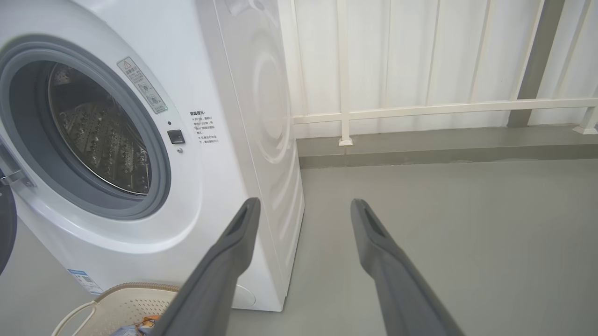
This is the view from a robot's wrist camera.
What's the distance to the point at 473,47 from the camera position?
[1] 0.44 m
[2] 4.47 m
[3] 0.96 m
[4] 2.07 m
[3]
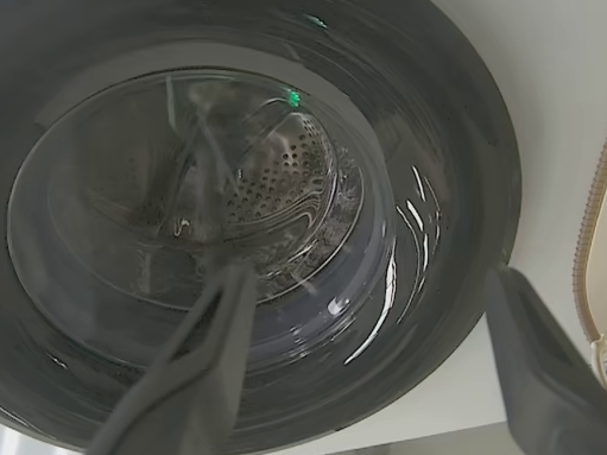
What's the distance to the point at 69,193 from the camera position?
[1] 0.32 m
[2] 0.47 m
[2]
